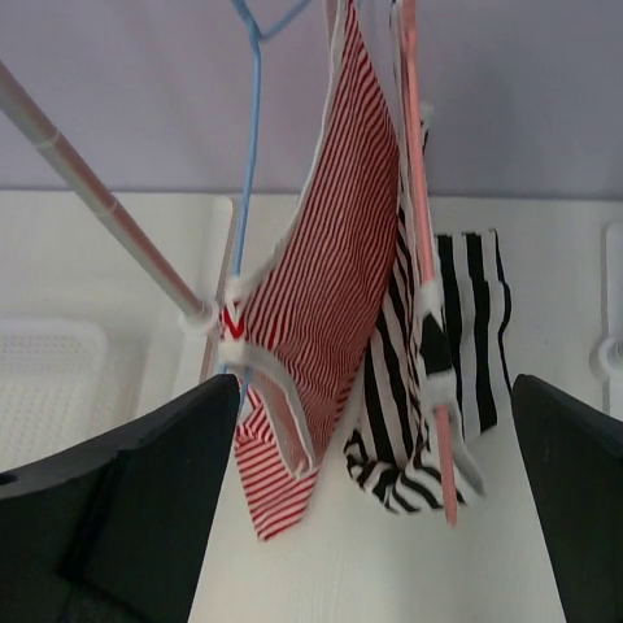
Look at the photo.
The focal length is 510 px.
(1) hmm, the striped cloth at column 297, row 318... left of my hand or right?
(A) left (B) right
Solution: (A)
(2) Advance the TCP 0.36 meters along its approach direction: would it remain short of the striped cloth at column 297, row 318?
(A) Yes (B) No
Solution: (B)
